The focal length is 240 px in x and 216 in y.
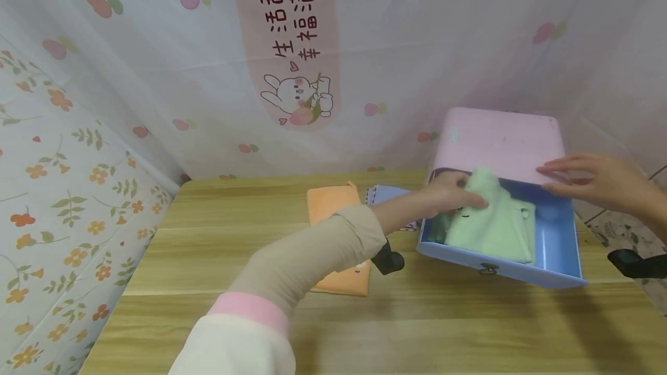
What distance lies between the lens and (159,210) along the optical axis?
61.6cm

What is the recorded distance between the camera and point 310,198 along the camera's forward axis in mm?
629

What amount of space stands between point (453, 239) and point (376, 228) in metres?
0.14

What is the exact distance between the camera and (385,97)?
0.52 meters

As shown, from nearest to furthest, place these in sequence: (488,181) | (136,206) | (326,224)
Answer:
(326,224) < (488,181) < (136,206)

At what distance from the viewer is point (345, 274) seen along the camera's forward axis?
49.0 centimetres

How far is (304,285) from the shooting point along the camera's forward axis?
0.23 meters

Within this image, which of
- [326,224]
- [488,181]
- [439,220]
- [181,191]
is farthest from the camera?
[181,191]

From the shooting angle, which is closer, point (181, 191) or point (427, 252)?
point (427, 252)

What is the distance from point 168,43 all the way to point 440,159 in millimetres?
506

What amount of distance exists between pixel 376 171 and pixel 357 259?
1.552 ft

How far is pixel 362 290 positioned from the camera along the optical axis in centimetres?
47.7

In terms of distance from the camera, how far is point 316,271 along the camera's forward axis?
8.99 inches

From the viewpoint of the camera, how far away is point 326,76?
1.588ft

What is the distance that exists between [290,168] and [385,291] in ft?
1.35

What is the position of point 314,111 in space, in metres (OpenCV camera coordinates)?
(-0.034, -0.189, 0.545)

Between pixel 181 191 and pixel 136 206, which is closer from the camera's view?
pixel 136 206

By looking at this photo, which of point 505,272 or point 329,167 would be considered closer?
point 505,272

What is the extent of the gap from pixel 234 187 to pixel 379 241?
20.93 inches

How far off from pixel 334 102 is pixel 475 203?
359mm

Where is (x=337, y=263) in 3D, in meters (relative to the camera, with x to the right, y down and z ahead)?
(0.007, 0.083, 0.243)

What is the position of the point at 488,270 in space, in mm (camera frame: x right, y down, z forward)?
(224, 128, 346)

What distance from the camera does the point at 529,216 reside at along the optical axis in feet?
1.25
